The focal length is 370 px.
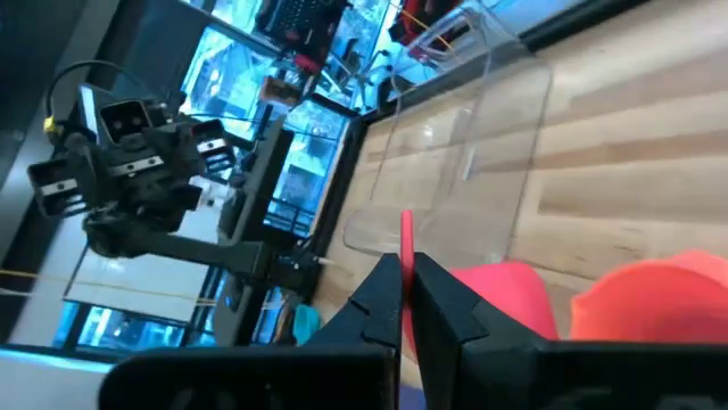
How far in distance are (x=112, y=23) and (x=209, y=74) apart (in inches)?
34.06

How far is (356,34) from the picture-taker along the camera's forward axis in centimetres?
346.3

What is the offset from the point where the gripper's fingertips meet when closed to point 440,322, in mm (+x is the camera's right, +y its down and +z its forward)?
(2, 3, -40)

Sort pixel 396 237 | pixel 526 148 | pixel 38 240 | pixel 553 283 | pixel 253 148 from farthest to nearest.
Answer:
pixel 38 240 > pixel 253 148 > pixel 396 237 > pixel 526 148 > pixel 553 283

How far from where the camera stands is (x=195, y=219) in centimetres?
316.7

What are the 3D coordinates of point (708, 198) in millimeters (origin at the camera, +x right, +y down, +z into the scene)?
(202, -4, 219)

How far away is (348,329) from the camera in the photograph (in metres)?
0.062

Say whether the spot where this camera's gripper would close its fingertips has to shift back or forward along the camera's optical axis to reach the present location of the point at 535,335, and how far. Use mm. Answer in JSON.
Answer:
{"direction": "back", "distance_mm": 48}

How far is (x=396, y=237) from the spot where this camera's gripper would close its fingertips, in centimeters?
43.2

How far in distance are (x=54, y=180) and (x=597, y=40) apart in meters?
0.528

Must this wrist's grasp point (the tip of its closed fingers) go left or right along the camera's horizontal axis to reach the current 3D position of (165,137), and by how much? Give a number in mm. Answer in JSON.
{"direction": "left", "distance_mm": 218}

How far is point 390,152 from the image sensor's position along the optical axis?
0.677 metres

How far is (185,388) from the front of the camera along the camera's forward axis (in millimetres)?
35

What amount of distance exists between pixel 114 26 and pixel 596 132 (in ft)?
13.221

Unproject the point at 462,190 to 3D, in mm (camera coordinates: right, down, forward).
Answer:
(108, -18, 438)

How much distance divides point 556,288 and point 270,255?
577mm

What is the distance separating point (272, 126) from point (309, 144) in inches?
77.52

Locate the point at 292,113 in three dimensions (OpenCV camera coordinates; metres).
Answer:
(-0.685, -0.806, 3.212)

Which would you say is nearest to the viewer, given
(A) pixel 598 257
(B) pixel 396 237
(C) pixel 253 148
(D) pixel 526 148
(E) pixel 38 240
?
(A) pixel 598 257

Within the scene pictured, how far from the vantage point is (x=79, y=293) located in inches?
111.27

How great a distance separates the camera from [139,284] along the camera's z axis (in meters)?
2.951

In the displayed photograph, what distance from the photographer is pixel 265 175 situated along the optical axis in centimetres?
118.2

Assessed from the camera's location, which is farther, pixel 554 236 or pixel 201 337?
pixel 201 337

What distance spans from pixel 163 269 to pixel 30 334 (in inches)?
44.05

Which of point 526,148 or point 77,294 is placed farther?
point 77,294

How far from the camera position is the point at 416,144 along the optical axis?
0.588 m
